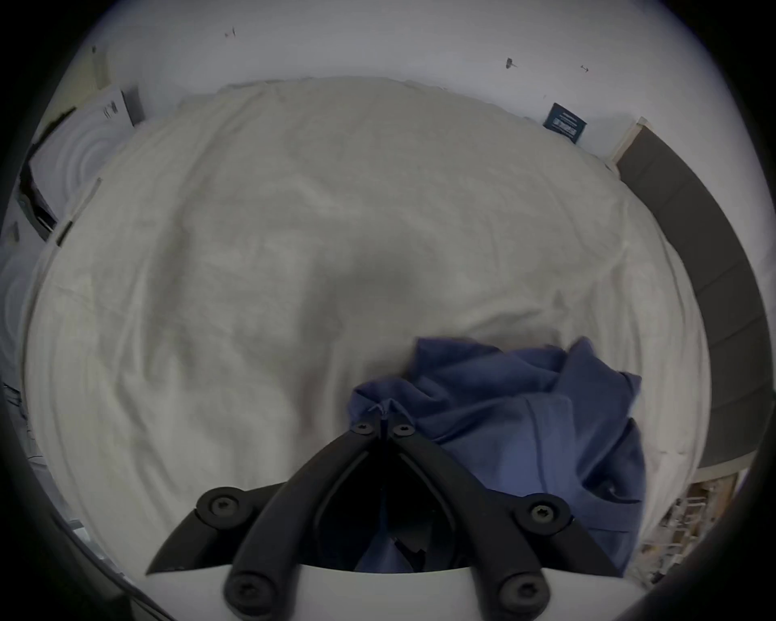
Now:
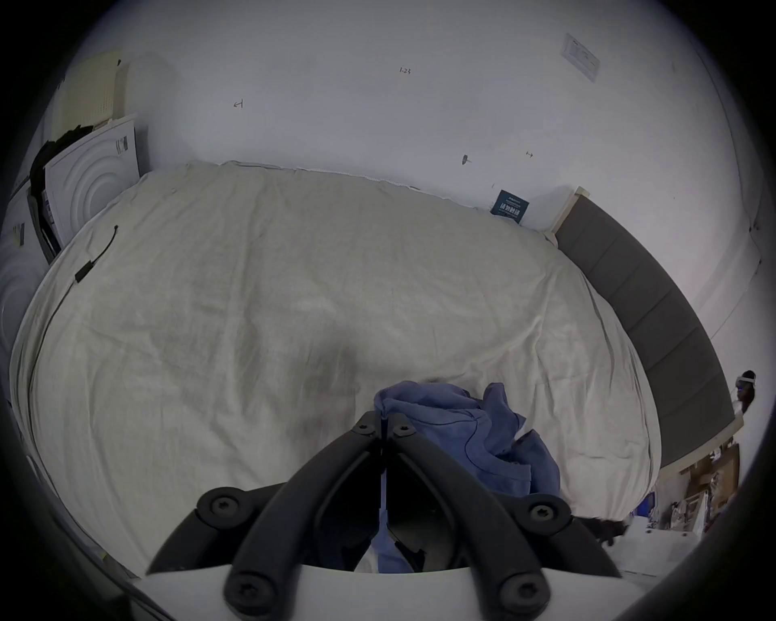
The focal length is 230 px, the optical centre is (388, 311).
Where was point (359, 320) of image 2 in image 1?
[360, 203]
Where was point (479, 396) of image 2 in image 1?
[563, 350]
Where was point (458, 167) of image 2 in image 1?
[502, 71]
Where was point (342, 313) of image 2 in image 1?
[330, 194]
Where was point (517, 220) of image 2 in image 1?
[573, 140]
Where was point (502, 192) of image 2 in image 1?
[555, 105]
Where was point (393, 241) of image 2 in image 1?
[423, 122]
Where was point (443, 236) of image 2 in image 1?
[492, 128]
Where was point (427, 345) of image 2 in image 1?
[482, 250]
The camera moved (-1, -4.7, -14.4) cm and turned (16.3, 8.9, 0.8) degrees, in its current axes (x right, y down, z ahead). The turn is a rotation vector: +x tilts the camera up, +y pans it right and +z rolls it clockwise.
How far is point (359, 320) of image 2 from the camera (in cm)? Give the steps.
Match in image 1: (360, 203)
Lens distortion: too large to triangulate
Depth ≈ 32.5 cm
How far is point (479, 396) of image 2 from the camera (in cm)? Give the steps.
Match in image 1: (563, 350)
Lens distortion: too large to triangulate
Depth ≈ 29.8 cm
